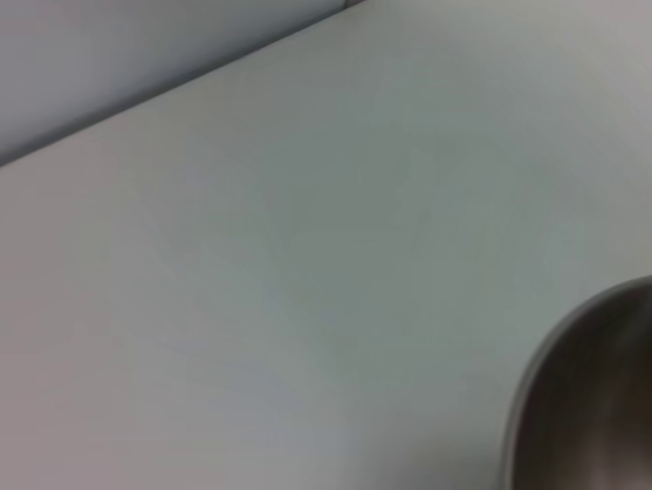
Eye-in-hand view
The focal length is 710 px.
Measured from the camera, the spot at pixel <503, 172> is 39.0 cm away.
The range from the camera to the spot at pixel <432, 256> is 34.7 cm.
Between the spot at pixel <623, 49> and the spot at pixel <391, 324>, the one that comes first in depth is the spot at pixel <391, 324>.
From the lens, the spot at pixel <52, 192> is about 33.3 cm away.
The segment joining the spot at pixel <592, 228> and the spot at pixel <52, 192> has a length of 27.1 cm.
Going straight from the spot at pixel <503, 172> to the spot at pixel <388, 74> covers 9.4 cm.
